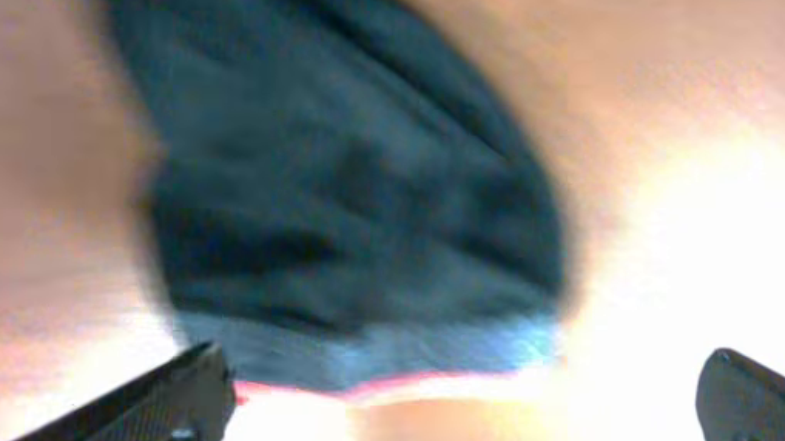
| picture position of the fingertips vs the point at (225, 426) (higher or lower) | higher |
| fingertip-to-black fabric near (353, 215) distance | 203 mm |
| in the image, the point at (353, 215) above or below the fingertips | above |
